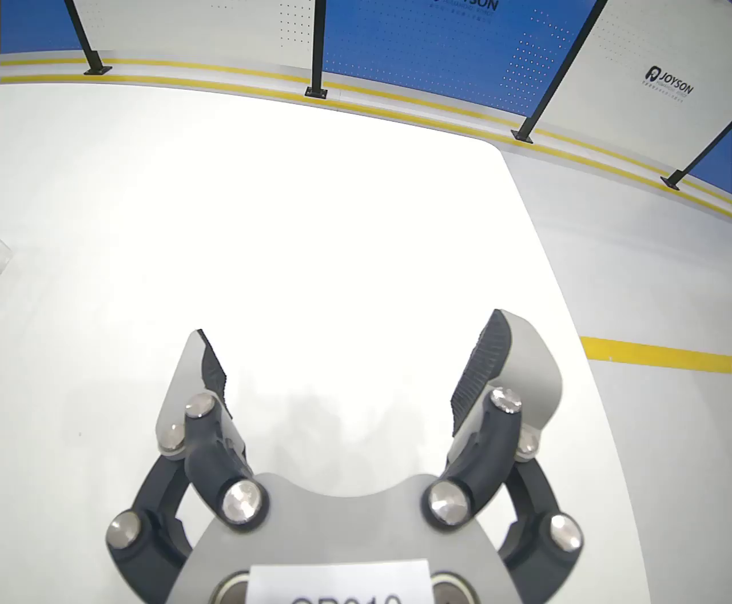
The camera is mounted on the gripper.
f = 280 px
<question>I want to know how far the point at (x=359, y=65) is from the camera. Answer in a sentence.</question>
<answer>From where the picture was taken, the point at (x=359, y=65) is about 59.9 in away.</answer>
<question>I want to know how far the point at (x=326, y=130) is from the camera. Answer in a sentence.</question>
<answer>From where the picture was taken, the point at (x=326, y=130) is about 15.5 in away.</answer>
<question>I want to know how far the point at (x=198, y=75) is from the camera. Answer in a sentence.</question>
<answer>From where the picture was taken, the point at (x=198, y=75) is about 58.7 in away.</answer>
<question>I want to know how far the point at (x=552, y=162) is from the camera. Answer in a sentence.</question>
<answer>From where the picture was taken, the point at (x=552, y=162) is about 75.6 in away.</answer>
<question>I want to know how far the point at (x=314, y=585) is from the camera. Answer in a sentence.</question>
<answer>From where the picture was taken, the point at (x=314, y=585) is about 1.9 in away.</answer>
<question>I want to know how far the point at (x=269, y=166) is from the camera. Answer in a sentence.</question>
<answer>From where the picture was taken, the point at (x=269, y=166) is about 13.1 in away.</answer>
